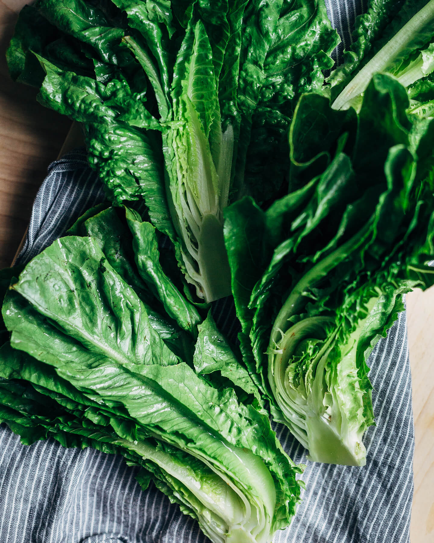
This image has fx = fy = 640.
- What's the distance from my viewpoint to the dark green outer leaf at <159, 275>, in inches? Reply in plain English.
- Relative to the camera, the dark green outer leaf at <159, 275> sits at a depth of 16.5 in.
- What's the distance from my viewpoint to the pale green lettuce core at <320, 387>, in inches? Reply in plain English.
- Relative to the camera, the pale green lettuce core at <320, 387> sits at a depth of 16.4 in.
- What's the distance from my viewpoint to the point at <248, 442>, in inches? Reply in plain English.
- Relative to the camera, the point at <248, 442> sits at a depth of 16.5 in.
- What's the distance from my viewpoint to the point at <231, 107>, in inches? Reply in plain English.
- Relative to the camera, the point at <231, 107> sits at a depth of 16.6 in.
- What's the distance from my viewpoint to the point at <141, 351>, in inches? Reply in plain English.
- Relative to the camera, the point at <141, 351> sits at a depth of 16.1 in.
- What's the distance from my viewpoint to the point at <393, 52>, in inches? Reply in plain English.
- Relative to the camera, the point at <393, 52> sits at a depth of 16.5 in.
